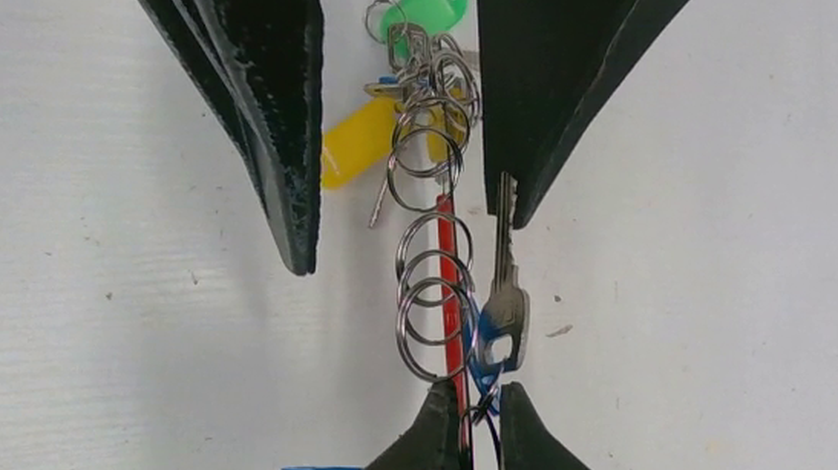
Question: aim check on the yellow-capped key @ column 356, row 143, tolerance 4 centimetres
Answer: No

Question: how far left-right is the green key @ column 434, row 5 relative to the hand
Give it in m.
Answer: 0.024 metres to the left

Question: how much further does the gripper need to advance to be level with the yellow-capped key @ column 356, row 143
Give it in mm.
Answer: 132 millimetres

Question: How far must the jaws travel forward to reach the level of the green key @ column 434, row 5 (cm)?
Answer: 20.1 centimetres

